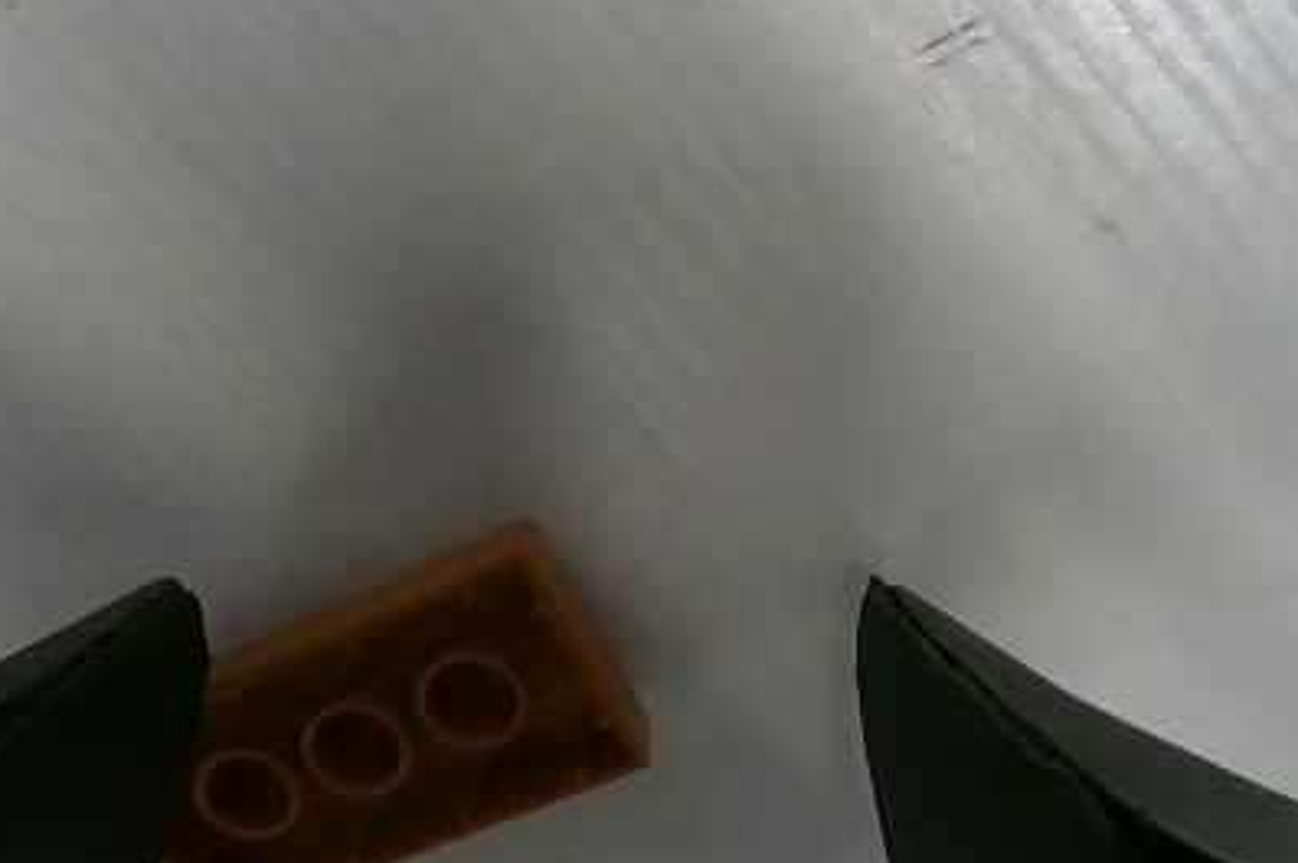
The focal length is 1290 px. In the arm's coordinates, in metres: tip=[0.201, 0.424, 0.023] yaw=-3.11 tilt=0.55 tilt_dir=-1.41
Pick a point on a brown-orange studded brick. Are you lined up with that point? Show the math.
Brown-orange studded brick: at (456, 701)
Spot straight below the gripper: (528, 615)
Gap right in the image ≈ -0.009 m
Gap up in the image ≈ -0.013 m
Image right, in the arm's axes = (cos(yaw), sin(yaw)) = (cos(-3.11), sin(-3.11)) = (-1.000, -0.032)
Image up, in the arm's axes = (-sin(yaw), cos(yaw)) = (0.032, -1.000)
Move = gap right × image right + gap up × image up = -0.009 × (-1.000, -0.032) + (-0.013) × (0.032, -1.000) = (0.009, 0.013) m
Goal = tip + move = (0.201, 0.424) + (0.009, 0.013) = (0.210, 0.437) m
Distance to move = √(0.009² + 0.013²) = 0.016 m
Lined up (within 0.02 m)? 0.016 < 0.02, so yes
